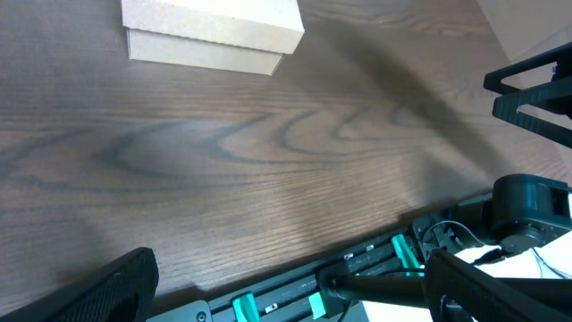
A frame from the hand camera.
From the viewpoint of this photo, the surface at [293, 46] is 372 millimetres away.
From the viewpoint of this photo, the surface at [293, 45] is 370 millimetres away.
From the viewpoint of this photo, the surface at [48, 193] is 277 millimetres away.
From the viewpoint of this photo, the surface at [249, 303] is 296 millimetres away.
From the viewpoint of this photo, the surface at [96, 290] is 67 millimetres away.
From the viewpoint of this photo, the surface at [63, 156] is 292 millimetres away.
